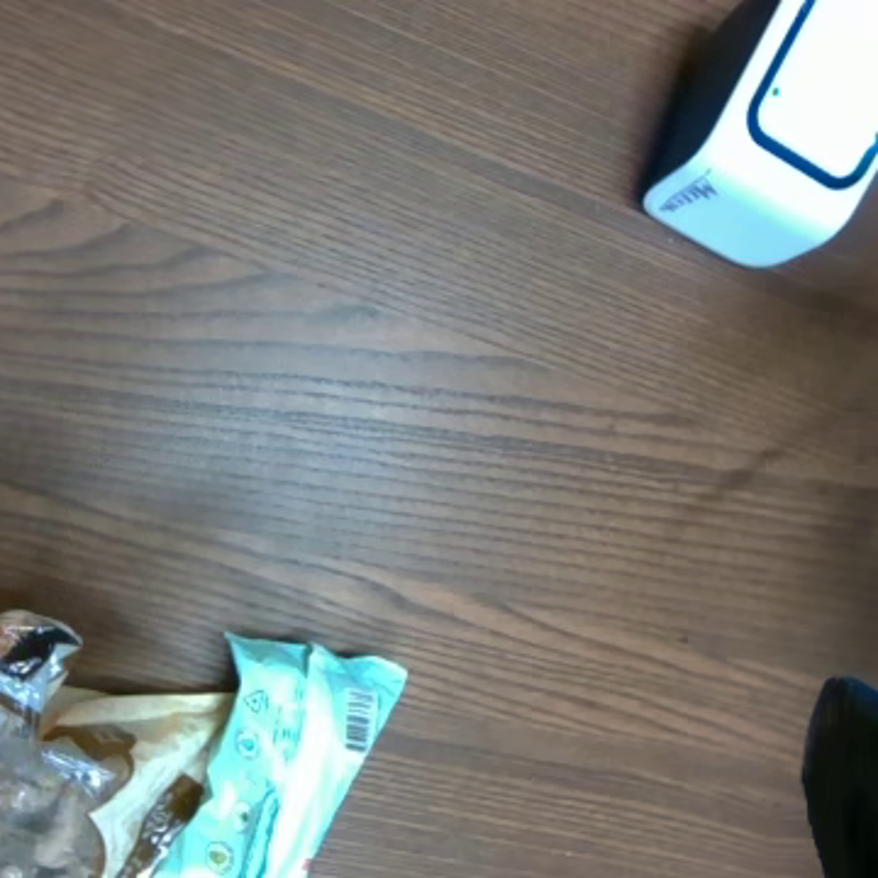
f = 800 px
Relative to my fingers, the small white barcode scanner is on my right.
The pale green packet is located 244 millimetres from the end effector's fingertips.
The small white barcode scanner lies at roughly 363 millimetres from the camera.
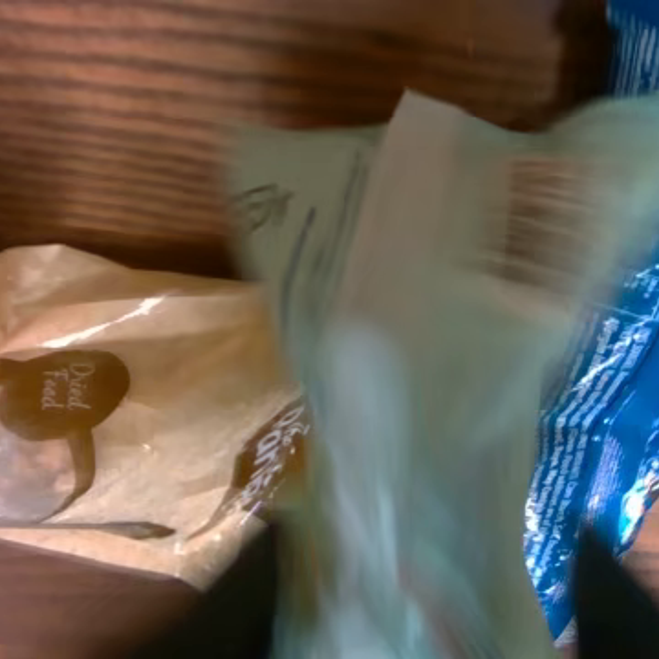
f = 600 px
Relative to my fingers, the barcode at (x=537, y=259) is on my right.
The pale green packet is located 53 millimetres from the end effector's fingertips.
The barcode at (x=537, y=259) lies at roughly 106 millimetres from the camera.
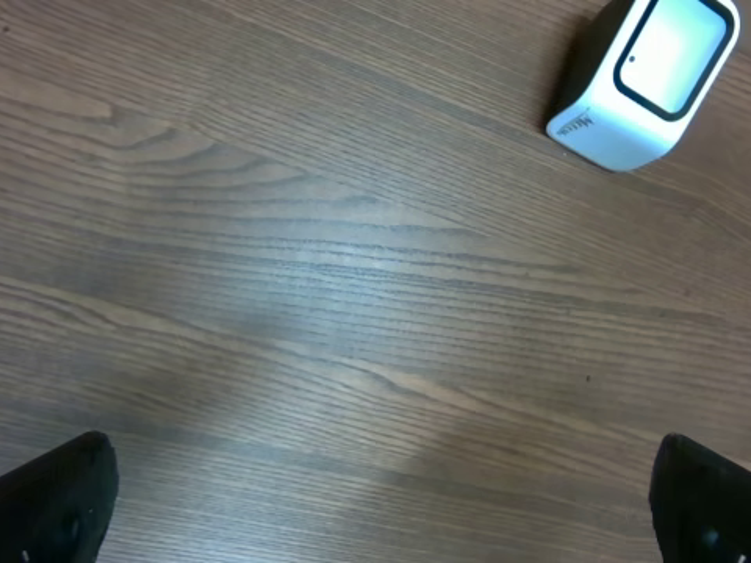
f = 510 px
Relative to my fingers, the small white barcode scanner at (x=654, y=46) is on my right.
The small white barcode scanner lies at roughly 363 millimetres from the camera.
